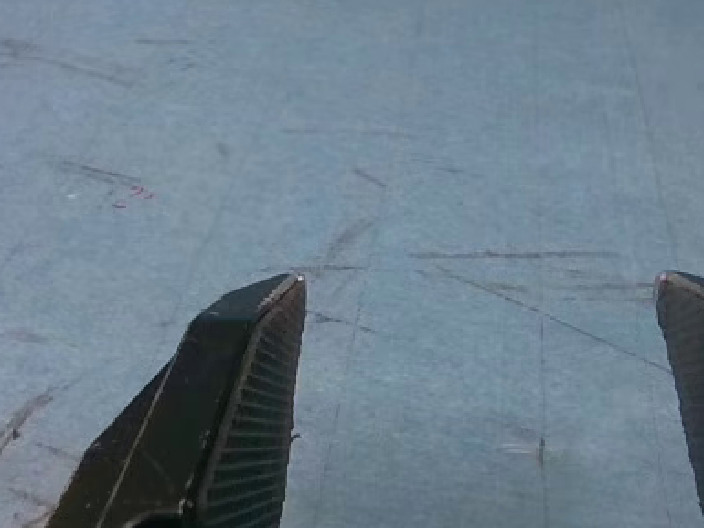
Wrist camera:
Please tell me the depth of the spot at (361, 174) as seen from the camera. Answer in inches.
7.6 inches

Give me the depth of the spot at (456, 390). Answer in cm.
15.0 centimetres

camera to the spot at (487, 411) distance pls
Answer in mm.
147 millimetres

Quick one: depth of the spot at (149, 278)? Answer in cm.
16.9 centimetres

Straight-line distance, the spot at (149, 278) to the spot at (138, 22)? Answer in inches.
4.4 inches

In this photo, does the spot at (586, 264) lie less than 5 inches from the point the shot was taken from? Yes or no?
no

